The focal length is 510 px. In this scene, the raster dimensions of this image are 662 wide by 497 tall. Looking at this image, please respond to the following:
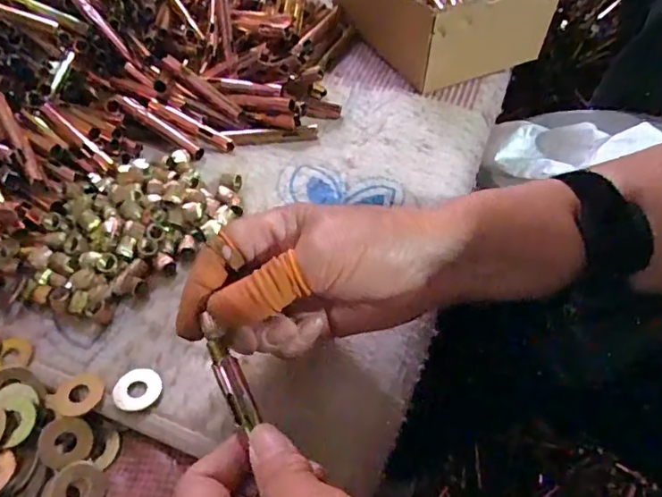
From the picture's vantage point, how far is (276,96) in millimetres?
425

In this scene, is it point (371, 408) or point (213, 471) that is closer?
point (213, 471)

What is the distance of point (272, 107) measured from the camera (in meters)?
0.419

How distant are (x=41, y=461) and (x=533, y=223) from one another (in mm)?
267

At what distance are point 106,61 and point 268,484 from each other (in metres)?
0.393

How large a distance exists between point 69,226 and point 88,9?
0.215 meters

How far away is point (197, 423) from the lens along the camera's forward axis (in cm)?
25.3

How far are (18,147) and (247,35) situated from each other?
0.739 feet

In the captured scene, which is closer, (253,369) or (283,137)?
(253,369)

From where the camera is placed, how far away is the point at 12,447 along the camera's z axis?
0.246 meters

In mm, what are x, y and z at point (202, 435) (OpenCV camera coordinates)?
(-64, 92, 251)

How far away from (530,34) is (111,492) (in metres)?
0.462

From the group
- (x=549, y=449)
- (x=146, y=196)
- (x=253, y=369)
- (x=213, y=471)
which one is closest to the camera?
(x=213, y=471)

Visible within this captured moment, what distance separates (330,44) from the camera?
483 mm

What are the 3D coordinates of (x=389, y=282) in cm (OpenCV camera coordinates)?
(2.6, 1.5, 23.3)

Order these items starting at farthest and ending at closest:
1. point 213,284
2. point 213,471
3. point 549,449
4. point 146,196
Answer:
point 549,449
point 146,196
point 213,284
point 213,471

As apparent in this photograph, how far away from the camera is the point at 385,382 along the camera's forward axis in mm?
294

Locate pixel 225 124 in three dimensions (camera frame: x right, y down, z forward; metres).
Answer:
(-0.089, -0.104, 0.429)

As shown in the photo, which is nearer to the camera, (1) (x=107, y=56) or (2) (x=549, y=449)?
(1) (x=107, y=56)

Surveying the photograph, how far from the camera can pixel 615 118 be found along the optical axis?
0.549m

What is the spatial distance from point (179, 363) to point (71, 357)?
6.3 centimetres

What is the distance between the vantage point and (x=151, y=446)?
253 mm

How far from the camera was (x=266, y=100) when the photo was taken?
16.55 inches
